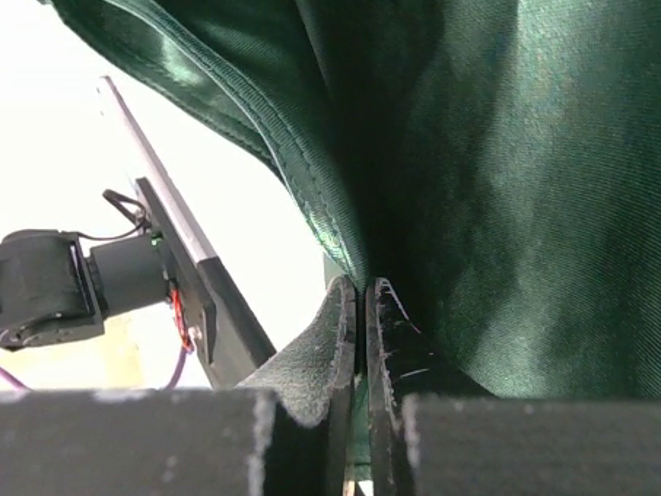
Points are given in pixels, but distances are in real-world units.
the spot at pixel (375, 207) ↔ the spot at pixel (79, 177) distance: 706 mm
depth of the spot at pixel (79, 177): 777 mm
the spot at pixel (291, 156) / the spot at pixel (457, 350) distance: 72 mm
camera depth of the spot at pixel (375, 207): 167 mm
distance from camera to the spot at pixel (291, 156): 148 mm
the spot at pixel (457, 350) range from camera: 163 mm
3D distance between the spot at pixel (644, 183) and the spot at pixel (472, 6): 57 mm
closer: the spot at pixel (472, 6) or the spot at pixel (209, 43): the spot at pixel (472, 6)
